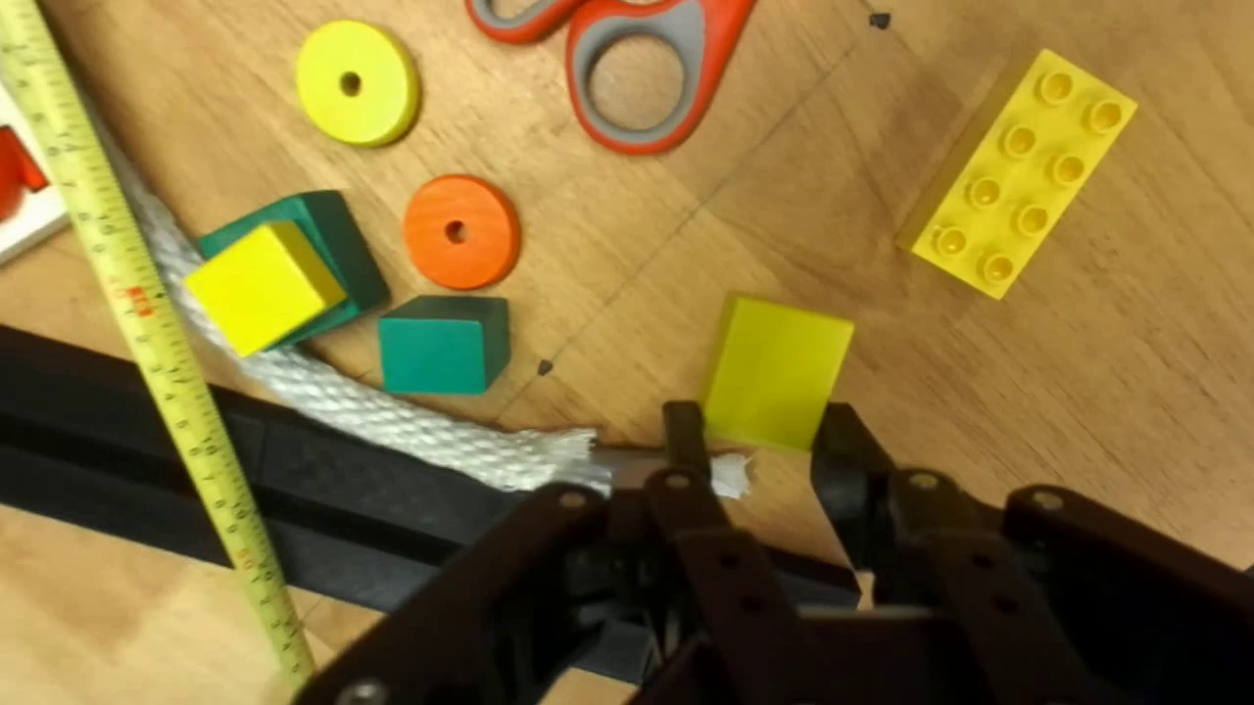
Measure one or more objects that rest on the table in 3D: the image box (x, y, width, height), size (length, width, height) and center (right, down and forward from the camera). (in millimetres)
yellow lego brick: [898, 50, 239, 249]; [63, 36, 24]; [113, -53, 216] mm
green block: [379, 296, 131, 99]; [36, 27, 35]; [-56, -5, 236] mm

